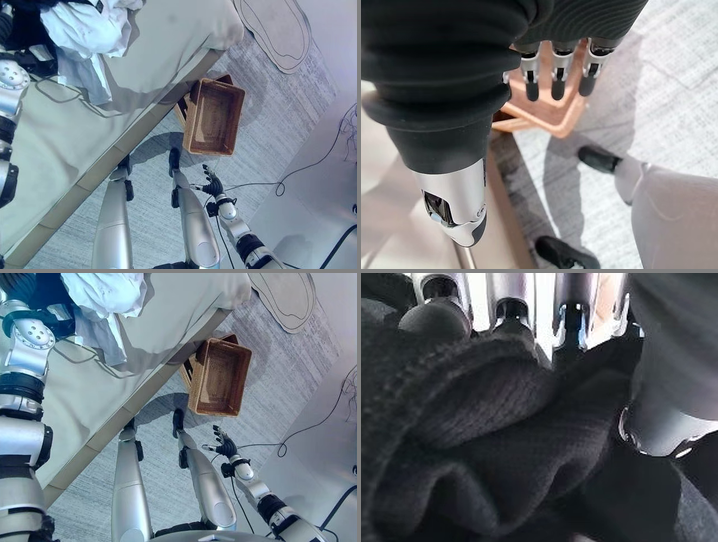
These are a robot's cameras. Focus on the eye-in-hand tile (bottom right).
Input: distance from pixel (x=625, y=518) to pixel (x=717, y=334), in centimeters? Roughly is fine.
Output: About 5 cm
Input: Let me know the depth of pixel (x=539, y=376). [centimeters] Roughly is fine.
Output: About 8 cm
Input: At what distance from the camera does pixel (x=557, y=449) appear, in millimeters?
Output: About 77 mm
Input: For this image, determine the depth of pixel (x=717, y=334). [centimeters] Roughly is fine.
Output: About 6 cm
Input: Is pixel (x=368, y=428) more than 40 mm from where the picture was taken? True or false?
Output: True
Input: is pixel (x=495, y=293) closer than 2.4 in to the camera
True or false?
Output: False
